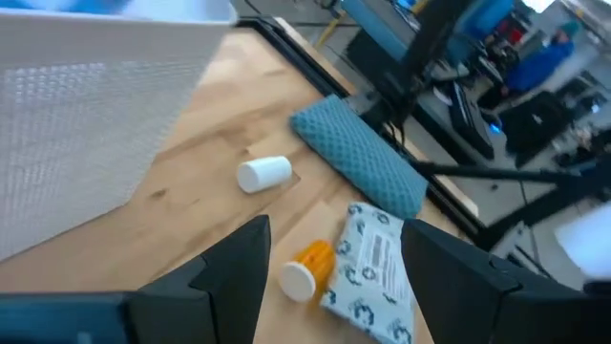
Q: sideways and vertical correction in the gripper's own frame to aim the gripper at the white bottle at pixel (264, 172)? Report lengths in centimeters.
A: The sideways and vertical offset from the gripper's axis to the white bottle at pixel (264, 172) is 6.8 cm left and 7.9 cm down.
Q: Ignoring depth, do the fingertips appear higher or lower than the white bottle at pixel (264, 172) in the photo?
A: In the photo, the fingertips appear lower than the white bottle at pixel (264, 172).
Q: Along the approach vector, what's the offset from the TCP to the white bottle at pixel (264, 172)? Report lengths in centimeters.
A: The white bottle at pixel (264, 172) is 28.5 cm ahead.
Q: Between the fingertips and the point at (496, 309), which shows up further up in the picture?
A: In the picture, the fingertips appear further up.
